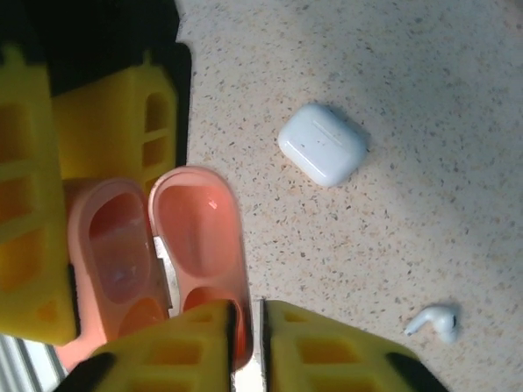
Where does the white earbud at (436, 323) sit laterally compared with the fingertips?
Right by 12.1 cm
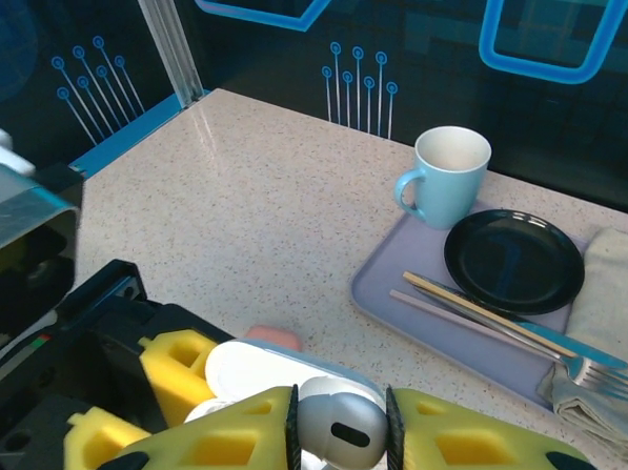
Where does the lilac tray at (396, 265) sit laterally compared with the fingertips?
Right by 6.5 cm
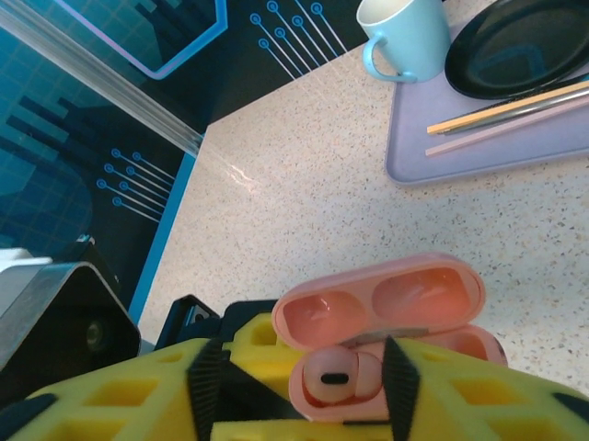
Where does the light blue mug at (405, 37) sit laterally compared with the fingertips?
Right by 11.3 cm
